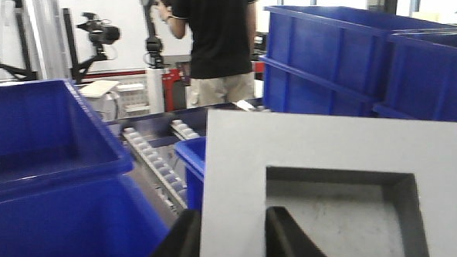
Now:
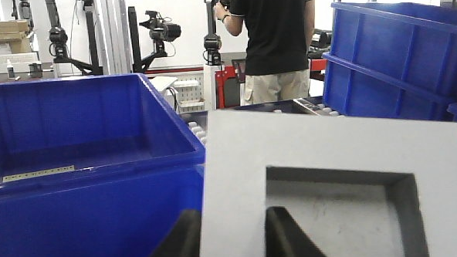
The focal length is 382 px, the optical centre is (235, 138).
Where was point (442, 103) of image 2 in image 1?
[369, 102]
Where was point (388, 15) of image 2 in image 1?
[317, 19]
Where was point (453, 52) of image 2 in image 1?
[376, 54]
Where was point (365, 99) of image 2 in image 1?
[300, 100]
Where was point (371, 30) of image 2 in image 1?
[303, 33]
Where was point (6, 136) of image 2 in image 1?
out of view
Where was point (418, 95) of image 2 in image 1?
[347, 95]
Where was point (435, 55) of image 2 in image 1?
[360, 57]
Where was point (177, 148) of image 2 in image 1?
[104, 157]
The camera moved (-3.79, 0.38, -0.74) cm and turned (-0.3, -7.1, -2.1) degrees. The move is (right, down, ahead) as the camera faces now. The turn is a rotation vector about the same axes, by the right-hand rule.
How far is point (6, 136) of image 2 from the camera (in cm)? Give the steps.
Match in image 1: out of view, so can't triangulate
Estimated depth ~ 88.3 cm
